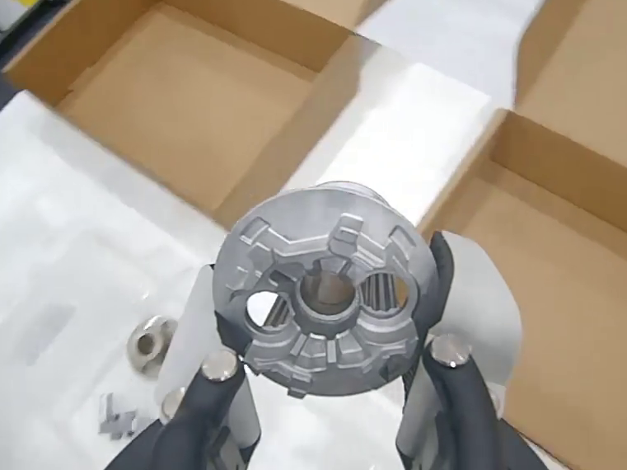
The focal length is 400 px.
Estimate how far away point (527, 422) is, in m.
0.308
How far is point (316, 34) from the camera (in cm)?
40.5
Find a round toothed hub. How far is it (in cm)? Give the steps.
Position in the image: (325, 275)
Endpoints: (275, 196), (382, 383)
Size in pixels = √((382 − 275)² + (383 − 196)²) = 215 px
Real size ≈ 6.0 cm
Depth = focal length × real size / size in pixels = 400 × 6.0 / 215 = 11.2 cm
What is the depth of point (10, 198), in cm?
43.4
